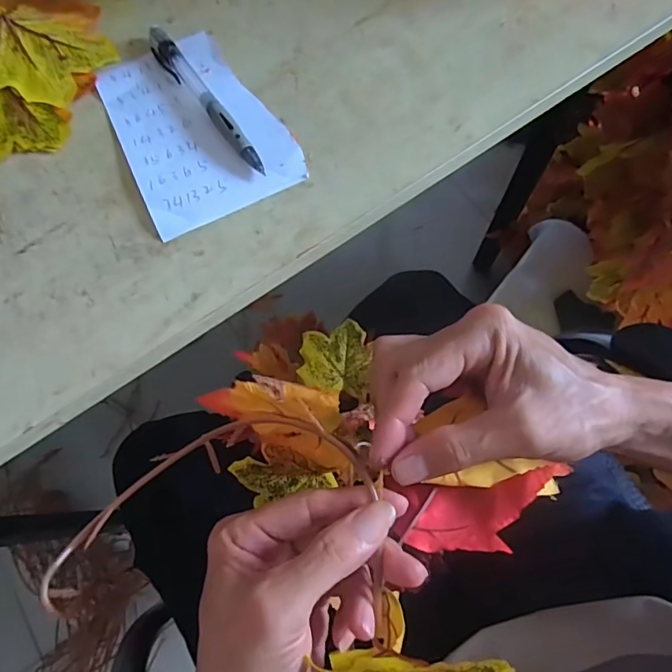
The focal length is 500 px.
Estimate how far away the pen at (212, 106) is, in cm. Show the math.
Opposite edges: (150, 27), (264, 175)
Actual size parallel to the image plane: about 11.5 cm
Size in pixels = sqrt((264 - 150)^2 + (175 - 27)^2) = 187 px
Distance from the camera = focal length * actual size / size in pixels = 500 * 11.5 / 187 = 30.7 cm
